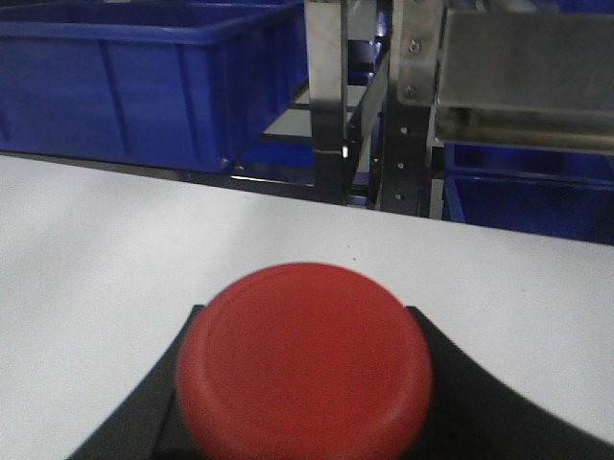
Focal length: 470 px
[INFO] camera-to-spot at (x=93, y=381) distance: 325 millimetres.
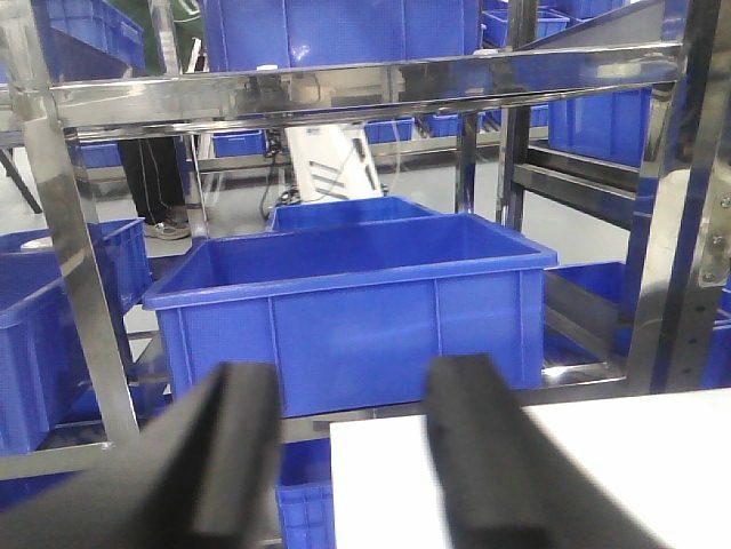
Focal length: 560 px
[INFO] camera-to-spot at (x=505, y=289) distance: 657 millimetres.
